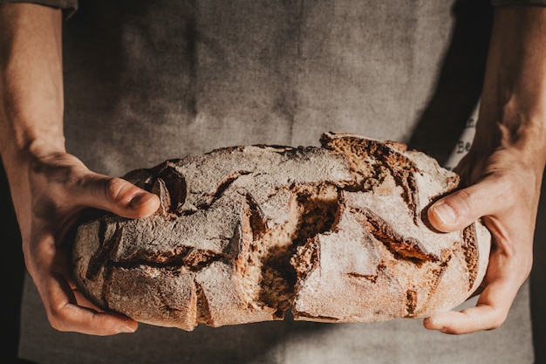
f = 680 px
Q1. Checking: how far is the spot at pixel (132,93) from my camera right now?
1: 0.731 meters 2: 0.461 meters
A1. 1

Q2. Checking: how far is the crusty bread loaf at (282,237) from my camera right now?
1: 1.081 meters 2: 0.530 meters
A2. 2

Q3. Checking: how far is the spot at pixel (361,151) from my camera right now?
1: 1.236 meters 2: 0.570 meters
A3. 2

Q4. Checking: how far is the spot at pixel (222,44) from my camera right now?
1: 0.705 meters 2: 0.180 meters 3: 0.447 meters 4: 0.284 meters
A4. 1

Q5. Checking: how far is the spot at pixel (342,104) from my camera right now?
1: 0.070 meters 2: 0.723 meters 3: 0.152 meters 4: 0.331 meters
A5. 2

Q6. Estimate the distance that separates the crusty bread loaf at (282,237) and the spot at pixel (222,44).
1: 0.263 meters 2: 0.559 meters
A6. 1

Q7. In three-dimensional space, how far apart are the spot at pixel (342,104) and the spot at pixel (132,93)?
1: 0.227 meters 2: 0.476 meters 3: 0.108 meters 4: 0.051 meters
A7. 1

